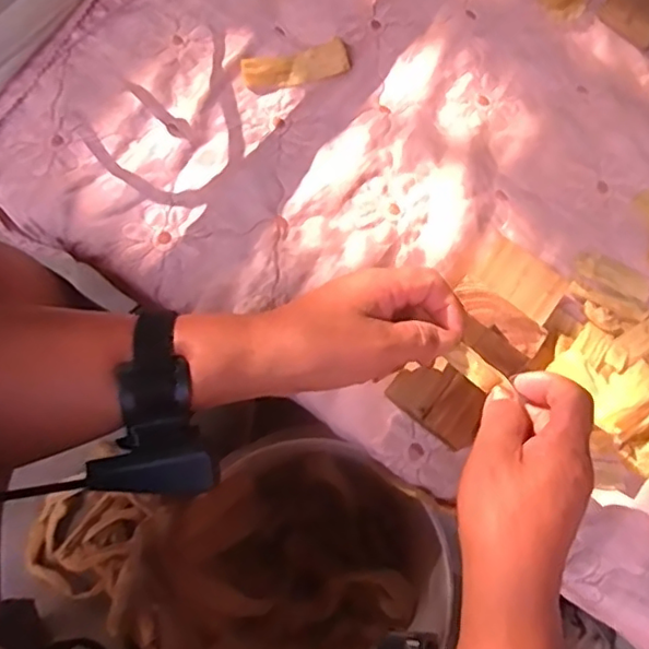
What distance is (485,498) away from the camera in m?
0.357

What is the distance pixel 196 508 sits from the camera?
2.002ft

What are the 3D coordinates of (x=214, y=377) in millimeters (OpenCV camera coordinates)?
(-59, 27, 366)

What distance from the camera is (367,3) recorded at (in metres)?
0.584

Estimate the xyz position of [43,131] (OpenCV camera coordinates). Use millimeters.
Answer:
(-249, -176, 566)

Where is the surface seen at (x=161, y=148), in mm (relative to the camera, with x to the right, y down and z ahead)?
(-143, -159, 554)

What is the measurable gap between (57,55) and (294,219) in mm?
282

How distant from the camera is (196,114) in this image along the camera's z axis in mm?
557

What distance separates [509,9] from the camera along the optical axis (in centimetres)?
57.6

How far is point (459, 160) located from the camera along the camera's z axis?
54.1 centimetres

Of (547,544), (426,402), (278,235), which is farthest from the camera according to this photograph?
(278,235)

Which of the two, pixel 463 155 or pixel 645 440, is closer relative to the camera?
pixel 645 440

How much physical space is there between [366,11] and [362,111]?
116 millimetres

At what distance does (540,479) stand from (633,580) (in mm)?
189

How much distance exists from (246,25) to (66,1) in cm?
17.0

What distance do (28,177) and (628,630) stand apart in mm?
592

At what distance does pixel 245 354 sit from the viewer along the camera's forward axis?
1.201 ft

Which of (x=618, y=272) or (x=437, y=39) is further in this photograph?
(x=437, y=39)

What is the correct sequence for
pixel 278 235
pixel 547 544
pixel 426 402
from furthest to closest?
pixel 278 235
pixel 426 402
pixel 547 544

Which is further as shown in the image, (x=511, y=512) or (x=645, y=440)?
(x=645, y=440)

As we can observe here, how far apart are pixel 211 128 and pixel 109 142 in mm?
90

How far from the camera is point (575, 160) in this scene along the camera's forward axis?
54.0cm

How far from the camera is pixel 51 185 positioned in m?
0.550
